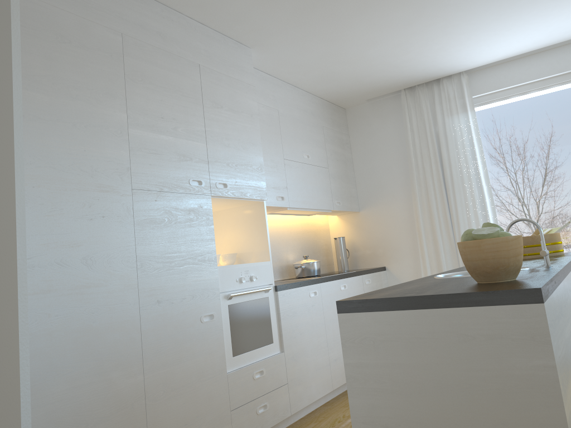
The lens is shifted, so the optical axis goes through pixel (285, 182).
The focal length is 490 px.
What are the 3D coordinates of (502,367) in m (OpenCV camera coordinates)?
(0.58, 0.49, 1.31)

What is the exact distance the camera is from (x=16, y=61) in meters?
1.08

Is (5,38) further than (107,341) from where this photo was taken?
No

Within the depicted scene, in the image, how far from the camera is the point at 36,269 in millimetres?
2017

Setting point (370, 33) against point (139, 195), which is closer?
point (139, 195)

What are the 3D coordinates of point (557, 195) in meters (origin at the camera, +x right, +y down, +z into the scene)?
(2.41, 0.12, 4.37)

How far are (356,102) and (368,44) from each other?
1436 mm

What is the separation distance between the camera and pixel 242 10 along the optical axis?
10.3ft

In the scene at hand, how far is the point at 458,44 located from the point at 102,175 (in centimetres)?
307

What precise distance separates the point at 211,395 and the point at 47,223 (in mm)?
1316

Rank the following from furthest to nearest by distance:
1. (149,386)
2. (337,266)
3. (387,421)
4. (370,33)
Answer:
(337,266), (370,33), (149,386), (387,421)

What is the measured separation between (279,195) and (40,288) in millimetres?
2240

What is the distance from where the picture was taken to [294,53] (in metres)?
3.87

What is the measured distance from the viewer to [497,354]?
1.32 meters

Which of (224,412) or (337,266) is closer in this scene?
(224,412)

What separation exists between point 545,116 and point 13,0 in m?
4.49

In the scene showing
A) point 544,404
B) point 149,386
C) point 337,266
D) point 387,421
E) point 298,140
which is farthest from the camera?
point 337,266

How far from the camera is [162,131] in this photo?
2.76m

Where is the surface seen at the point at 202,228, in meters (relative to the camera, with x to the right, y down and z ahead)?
(-0.49, 0.27, 2.89)

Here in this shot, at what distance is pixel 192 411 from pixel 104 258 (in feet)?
3.11

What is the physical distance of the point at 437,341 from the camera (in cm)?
141

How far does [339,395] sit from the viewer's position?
13.0ft

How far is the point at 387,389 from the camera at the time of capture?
4.85 ft
